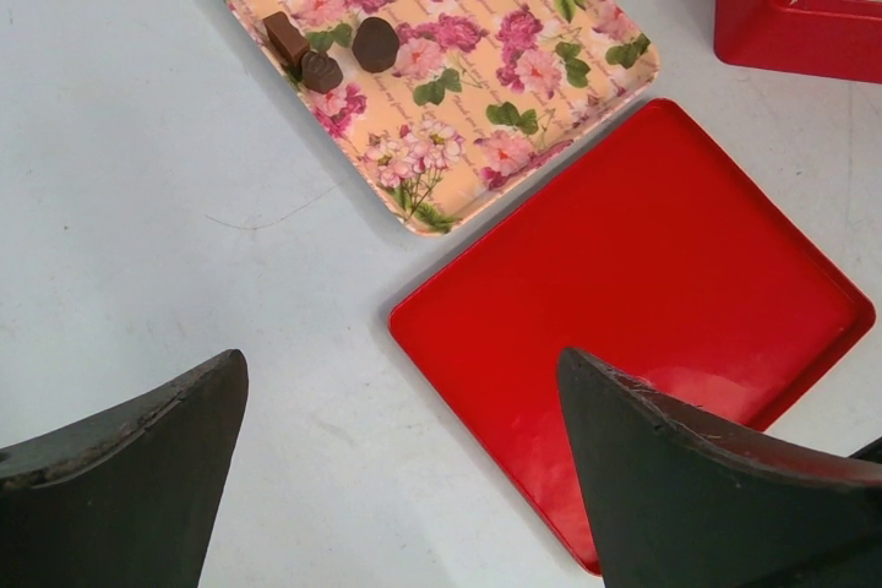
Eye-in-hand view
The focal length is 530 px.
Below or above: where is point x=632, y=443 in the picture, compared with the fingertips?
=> below
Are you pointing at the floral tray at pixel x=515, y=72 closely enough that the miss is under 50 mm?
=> no
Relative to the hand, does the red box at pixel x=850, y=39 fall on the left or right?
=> right
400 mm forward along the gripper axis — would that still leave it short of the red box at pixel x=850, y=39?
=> no
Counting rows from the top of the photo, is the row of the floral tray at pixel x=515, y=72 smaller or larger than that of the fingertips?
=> smaller
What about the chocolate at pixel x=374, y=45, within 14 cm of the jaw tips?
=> no
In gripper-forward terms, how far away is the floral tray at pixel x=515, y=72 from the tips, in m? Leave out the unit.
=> 0.270
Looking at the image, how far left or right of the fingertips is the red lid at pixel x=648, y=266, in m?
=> 0.159 to the right
